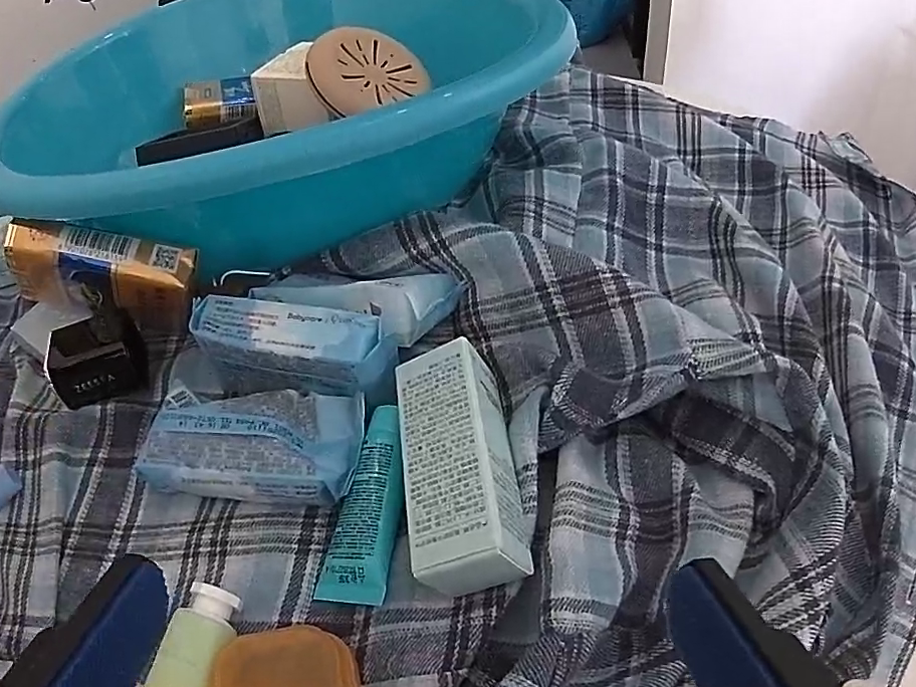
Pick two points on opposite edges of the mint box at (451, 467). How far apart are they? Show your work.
Real size ~ 3.5 cm
Edge pixels: (403, 471), (514, 462)
Size in the image = sqrt((514 - 403)**2 + (471 - 462)**2) = 111 px
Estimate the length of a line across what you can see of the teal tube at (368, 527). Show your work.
Real size ~ 6.4 cm
Edge pixels: (346, 604), (399, 424)
Size in the image = sqrt((399 - 346)**2 + (604 - 424)**2) = 188 px
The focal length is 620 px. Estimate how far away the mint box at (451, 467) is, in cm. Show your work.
Depth = focal length * real size / size in the image = 620 * 3.5 / 111 = 19.5 cm
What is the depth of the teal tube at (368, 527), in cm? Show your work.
Depth = focal length * real size / size in the image = 620 * 6.4 / 188 = 21.1 cm
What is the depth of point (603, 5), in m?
2.13
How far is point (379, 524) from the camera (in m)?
0.19
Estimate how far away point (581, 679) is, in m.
0.17
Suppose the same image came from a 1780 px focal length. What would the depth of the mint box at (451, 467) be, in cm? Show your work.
Depth = focal length * real size / size in the image = 1780 * 3.5 / 111 = 56.1 cm
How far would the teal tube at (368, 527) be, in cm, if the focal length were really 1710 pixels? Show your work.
Depth = focal length * real size / size in the image = 1710 * 6.4 / 188 = 58.2 cm
